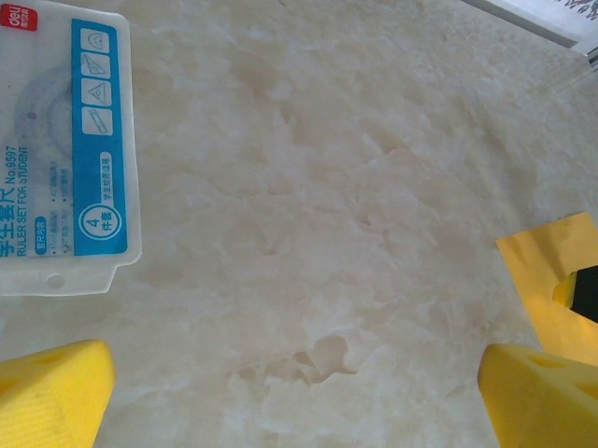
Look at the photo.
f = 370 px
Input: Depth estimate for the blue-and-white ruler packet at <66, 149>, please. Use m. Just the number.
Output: 0.205
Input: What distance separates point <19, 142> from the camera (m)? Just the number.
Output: 0.196
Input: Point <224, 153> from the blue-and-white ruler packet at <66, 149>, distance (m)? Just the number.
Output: 0.094
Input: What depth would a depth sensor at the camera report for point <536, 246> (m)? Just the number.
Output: 0.377
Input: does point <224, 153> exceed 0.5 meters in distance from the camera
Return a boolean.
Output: false
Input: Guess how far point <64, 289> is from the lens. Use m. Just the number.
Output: 0.182
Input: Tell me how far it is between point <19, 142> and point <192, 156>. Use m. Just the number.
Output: 0.094
